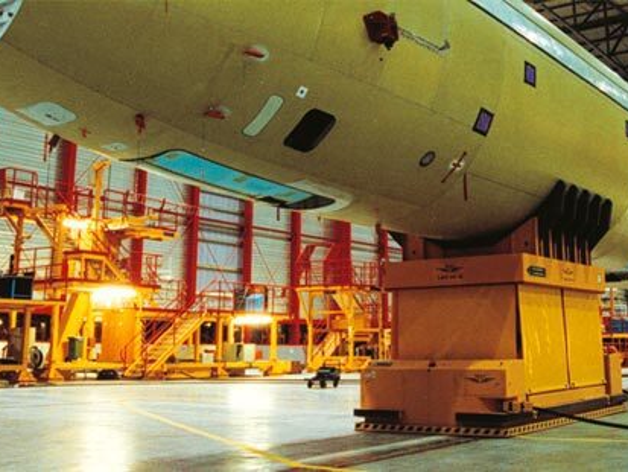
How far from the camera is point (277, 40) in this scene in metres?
3.88

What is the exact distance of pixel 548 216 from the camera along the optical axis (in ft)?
21.0

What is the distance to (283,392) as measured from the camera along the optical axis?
13294 mm

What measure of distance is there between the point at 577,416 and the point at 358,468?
2938mm

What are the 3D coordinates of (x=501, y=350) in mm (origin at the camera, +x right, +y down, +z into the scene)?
(1602, 987, 6097)

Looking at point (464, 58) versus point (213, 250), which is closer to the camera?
point (464, 58)

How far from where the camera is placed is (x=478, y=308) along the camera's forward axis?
6.32 m

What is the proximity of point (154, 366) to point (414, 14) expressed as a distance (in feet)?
63.7

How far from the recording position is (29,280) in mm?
19260

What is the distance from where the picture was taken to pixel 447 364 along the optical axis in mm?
6098

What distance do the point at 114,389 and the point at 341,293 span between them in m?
11.9

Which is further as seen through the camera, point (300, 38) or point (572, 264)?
point (572, 264)

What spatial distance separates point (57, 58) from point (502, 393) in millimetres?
3988

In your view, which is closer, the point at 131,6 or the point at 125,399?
the point at 131,6

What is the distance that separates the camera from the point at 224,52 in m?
3.77

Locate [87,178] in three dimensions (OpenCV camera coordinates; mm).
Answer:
(-9179, -2342, 31432)

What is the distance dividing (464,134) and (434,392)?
2.24 meters

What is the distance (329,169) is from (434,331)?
234cm

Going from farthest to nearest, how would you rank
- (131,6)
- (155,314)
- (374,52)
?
(155,314)
(374,52)
(131,6)

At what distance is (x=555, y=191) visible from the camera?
247 inches

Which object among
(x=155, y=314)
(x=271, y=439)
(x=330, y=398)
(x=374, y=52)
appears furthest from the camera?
(x=155, y=314)

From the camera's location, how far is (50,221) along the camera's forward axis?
25.2m

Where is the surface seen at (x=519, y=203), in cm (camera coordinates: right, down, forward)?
(178, -28, 615)
